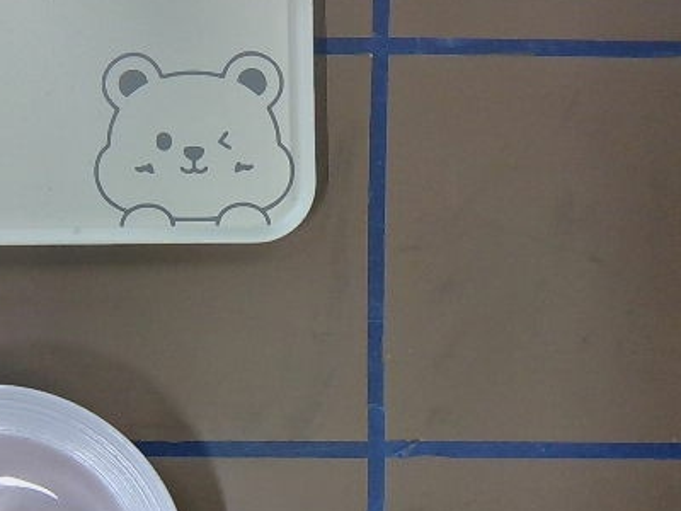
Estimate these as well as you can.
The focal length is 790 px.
<question>How far does the camera sit from the point at column 421, row 401, in centimeters?</question>
<answer>47.2 centimetres</answer>
<question>How far does the camera sit from the point at column 518, row 46, in centimeters?</question>
<answer>47.7 centimetres</answer>
<question>How far does the camera sit from the point at column 559, row 191, in centimeters?</question>
<answer>47.6 centimetres</answer>
<question>How far does the camera sit from the point at column 617, row 179, in centimeters?</question>
<answer>47.7 centimetres</answer>
<question>How far does the camera sit from the point at column 669, row 229, in centimeters?</question>
<answer>47.7 centimetres</answer>
<question>How far does the camera sit from the point at column 625, row 97, in centimeters?</question>
<answer>47.8 centimetres</answer>
<question>How far off is the point at column 2, row 48 from whoever took this picture, in centimeters?</question>
<answer>46.8 centimetres</answer>
